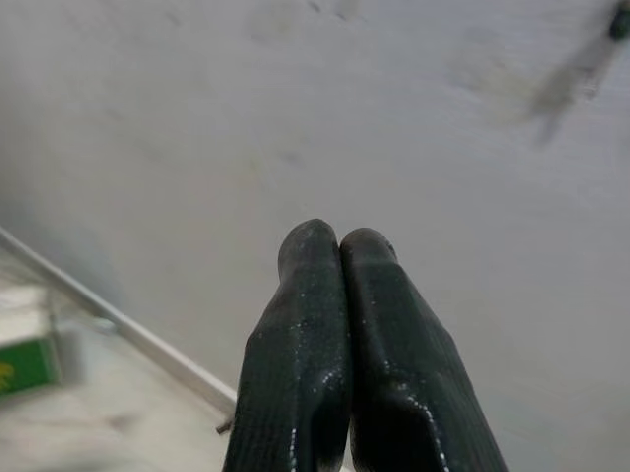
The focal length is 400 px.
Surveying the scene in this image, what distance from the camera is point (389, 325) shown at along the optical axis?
0.062m

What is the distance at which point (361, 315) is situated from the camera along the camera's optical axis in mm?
65

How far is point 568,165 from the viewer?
0.387 meters

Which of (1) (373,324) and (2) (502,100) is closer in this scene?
(1) (373,324)

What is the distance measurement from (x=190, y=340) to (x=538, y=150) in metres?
0.764

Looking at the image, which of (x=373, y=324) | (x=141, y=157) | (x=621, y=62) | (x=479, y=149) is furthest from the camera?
(x=141, y=157)

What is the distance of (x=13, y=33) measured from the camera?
2.672 ft

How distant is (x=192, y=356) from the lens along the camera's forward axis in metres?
0.912

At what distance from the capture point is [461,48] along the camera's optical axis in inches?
15.47

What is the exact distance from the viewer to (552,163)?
394 millimetres

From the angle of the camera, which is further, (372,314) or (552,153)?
(552,153)

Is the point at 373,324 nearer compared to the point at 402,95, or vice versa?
the point at 373,324

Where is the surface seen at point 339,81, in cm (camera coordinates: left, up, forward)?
(-2.9, 18.3, 47.2)

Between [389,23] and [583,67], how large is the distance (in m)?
0.188

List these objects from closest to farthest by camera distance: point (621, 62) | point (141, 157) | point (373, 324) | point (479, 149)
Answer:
point (373, 324), point (621, 62), point (479, 149), point (141, 157)

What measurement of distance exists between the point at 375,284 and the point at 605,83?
1.295 ft

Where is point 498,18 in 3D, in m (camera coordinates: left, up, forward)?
(-0.170, 0.202, 0.368)

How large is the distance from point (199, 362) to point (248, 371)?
3.020 ft

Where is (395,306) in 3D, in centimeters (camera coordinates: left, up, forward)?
(-1.3, -1.1, 6.5)

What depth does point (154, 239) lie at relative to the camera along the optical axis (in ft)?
2.681

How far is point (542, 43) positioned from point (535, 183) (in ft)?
0.435

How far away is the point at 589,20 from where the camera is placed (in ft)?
1.099

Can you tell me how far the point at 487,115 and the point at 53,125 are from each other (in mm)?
865
